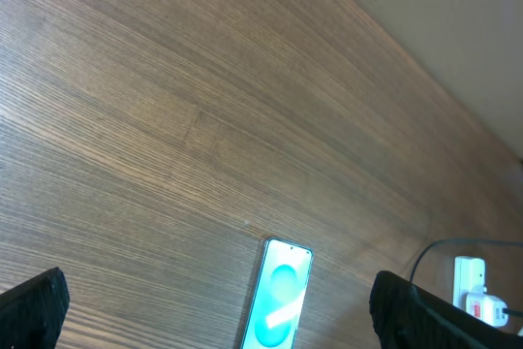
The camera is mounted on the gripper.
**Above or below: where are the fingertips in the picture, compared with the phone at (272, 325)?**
above

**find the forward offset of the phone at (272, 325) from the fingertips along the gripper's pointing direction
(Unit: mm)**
177 millimetres

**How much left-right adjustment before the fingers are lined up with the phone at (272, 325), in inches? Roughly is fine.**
right by 2 inches

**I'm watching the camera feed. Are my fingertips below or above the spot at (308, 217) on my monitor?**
below

